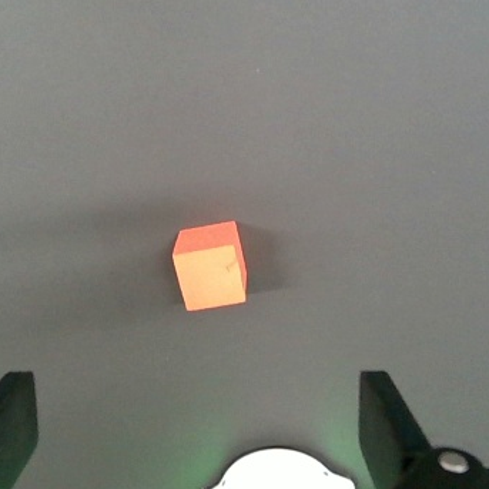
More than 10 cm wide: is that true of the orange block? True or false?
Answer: False
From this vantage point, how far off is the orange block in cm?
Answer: 52.6
